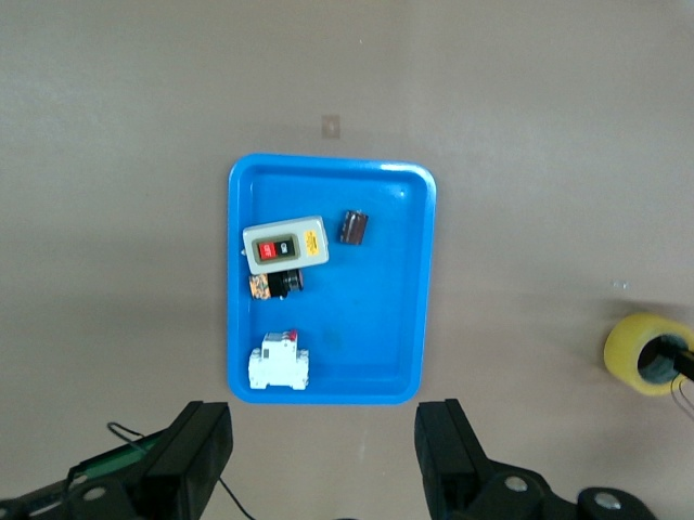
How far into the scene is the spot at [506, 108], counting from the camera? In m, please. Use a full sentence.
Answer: From the lens, the spot at [506, 108] is about 0.557 m away.
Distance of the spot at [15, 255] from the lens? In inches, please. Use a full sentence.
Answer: From the lens, the spot at [15, 255] is about 21.3 in away.
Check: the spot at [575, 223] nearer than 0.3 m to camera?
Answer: no
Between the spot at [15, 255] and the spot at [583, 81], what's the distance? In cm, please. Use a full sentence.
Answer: The real-world distance between the spot at [15, 255] and the spot at [583, 81] is approximately 78.3 cm.
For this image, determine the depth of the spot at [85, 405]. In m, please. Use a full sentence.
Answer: The camera sees the spot at [85, 405] at a depth of 0.583 m.
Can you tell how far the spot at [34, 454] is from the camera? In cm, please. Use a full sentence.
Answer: The depth of the spot at [34, 454] is 58.9 cm.
